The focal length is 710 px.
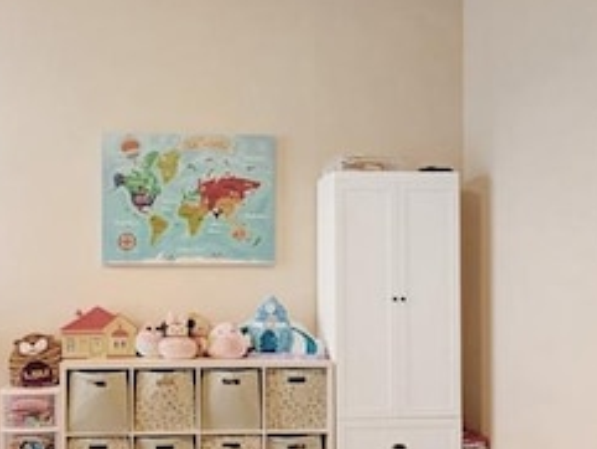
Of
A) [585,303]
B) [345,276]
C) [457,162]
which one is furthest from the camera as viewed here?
[457,162]

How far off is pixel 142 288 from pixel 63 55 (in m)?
1.33

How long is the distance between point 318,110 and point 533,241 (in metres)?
1.38

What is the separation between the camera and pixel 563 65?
328 cm

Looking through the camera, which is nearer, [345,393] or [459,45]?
[345,393]

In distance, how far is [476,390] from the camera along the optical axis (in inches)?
154

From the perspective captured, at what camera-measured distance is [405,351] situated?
3622mm

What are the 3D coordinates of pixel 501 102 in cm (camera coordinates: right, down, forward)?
(95, -56, 381)

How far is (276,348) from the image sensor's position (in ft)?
12.2

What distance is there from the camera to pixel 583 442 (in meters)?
2.99

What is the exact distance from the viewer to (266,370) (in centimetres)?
351

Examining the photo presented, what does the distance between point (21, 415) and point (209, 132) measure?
1.81 m

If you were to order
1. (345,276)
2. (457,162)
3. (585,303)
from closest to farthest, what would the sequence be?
(585,303) → (345,276) → (457,162)

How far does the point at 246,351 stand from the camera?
11.9 ft

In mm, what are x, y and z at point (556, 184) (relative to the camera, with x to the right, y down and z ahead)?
(1050, -141, 3272)

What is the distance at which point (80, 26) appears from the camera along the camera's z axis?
385 cm

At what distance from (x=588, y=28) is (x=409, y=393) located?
5.73 ft

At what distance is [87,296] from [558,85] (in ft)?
7.97

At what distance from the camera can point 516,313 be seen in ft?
11.6

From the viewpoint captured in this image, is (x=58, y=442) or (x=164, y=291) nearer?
(x=58, y=442)

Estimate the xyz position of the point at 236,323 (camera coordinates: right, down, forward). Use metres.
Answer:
(-0.35, 0.55, 3.84)

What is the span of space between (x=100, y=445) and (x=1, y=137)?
1.73 metres

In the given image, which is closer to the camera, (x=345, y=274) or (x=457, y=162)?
(x=345, y=274)
